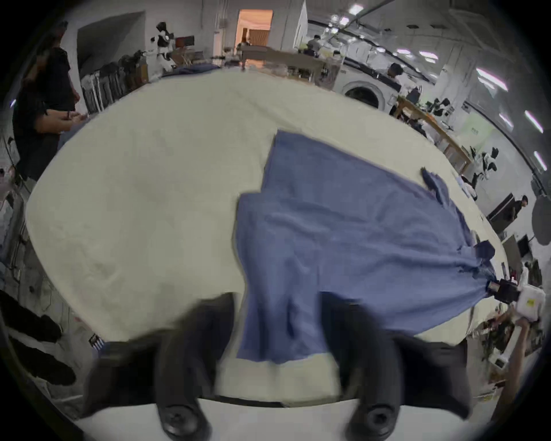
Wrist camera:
The estimated depth of the spot at 348,143 from the camera is three hundred twenty-two millimetres.
The distance between the camera and the spot at 303,83 comes out to six hundred fifty-seven millimetres.
A straight line from the spot at 348,143 to the spot at 285,122 would be one hundred forty-eight millimetres long.
Looking through the camera, the spot at 285,122 is about three hundred seventeen millimetres away.
Looking through the camera, the spot at 293,105 is about three hundred ninety-one millimetres away.
The spot at 342,114 is at a depth of four hundred forty-eight millimetres.
The z-distance from the camera to the spot at 314,107 is four hundred twenty-one millimetres.
